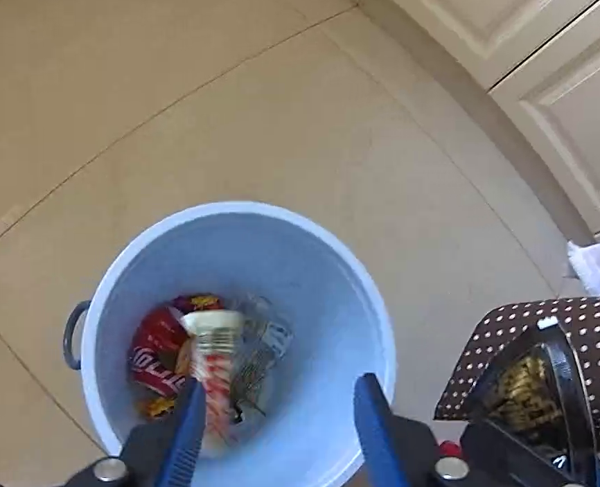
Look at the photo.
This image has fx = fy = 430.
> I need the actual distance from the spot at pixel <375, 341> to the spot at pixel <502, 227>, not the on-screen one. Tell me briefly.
Somewhere around 59.9 cm.
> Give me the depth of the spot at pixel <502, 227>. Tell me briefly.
About 81.2 cm.
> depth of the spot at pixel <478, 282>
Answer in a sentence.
It's 74.0 cm away.
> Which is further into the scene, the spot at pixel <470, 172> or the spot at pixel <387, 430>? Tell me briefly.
Farther: the spot at pixel <470, 172>
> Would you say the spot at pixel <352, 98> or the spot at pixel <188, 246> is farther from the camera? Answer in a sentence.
My answer is the spot at pixel <352, 98>.
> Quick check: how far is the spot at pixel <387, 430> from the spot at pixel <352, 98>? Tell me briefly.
75.2 cm or so.
